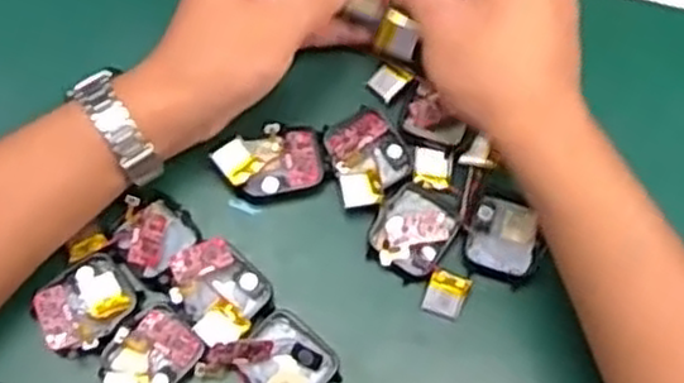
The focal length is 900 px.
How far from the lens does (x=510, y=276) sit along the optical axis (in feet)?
1.476

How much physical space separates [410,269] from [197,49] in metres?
0.148

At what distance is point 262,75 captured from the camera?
0.418 meters

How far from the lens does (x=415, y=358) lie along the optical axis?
0.441 metres

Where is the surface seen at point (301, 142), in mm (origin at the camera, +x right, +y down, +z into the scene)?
(-21, -25, 463)

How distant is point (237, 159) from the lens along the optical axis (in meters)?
0.449

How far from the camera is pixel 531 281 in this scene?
1.489ft

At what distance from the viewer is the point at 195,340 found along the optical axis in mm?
425

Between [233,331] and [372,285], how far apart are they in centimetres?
7.5

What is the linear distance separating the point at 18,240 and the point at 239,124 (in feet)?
0.401

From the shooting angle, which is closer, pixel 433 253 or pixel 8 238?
pixel 8 238

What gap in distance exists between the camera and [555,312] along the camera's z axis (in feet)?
1.470

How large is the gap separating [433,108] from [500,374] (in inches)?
5.45

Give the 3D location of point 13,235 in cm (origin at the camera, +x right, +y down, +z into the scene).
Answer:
(-14.6, 2.0, 39.7)

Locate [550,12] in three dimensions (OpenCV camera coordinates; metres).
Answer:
(0.091, -0.078, 0.396)

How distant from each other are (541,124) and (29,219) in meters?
0.230

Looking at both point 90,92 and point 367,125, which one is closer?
point 90,92

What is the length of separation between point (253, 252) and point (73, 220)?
8.9 centimetres

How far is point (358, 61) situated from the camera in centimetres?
48.8

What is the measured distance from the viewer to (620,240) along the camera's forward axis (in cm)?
37.1
